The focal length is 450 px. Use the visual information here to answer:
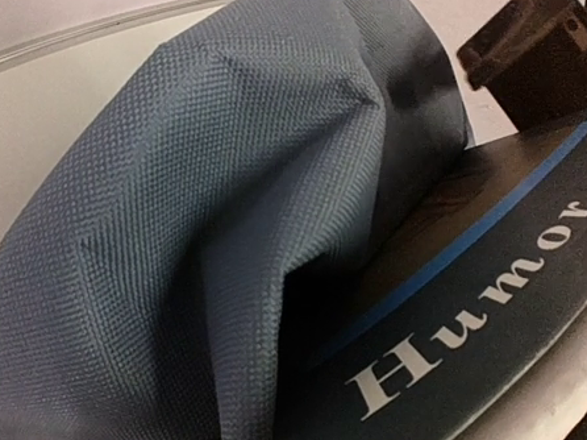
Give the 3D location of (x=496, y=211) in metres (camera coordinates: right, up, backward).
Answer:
(0.056, 0.002, -0.114)

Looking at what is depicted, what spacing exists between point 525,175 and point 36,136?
486 mm

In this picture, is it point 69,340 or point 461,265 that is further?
point 461,265

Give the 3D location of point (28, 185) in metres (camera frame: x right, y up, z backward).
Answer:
(-0.280, 0.038, -0.417)

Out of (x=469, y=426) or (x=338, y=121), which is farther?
(x=338, y=121)

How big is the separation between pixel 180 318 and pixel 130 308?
11 mm

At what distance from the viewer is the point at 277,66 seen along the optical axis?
8.9cm

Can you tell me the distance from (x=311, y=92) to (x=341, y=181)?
0.020 m

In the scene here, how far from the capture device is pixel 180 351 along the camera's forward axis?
0.088 meters

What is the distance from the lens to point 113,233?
7.8 cm

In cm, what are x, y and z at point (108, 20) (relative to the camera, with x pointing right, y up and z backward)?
(-25.9, 28.9, -56.1)

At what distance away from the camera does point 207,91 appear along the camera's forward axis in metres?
0.082

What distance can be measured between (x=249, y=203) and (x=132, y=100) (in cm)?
3.1

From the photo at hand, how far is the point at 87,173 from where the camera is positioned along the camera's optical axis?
0.075m

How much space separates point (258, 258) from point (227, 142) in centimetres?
2.4

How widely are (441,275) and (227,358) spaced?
5.4 cm

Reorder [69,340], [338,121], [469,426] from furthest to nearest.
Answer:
[338,121] → [69,340] → [469,426]

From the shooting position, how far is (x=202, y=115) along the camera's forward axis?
3.27 inches

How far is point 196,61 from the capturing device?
0.081 m

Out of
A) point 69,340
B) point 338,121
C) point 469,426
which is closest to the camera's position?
point 469,426

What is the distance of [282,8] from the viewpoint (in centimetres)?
10.2

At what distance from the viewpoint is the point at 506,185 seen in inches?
4.95

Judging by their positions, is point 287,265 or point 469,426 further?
point 287,265
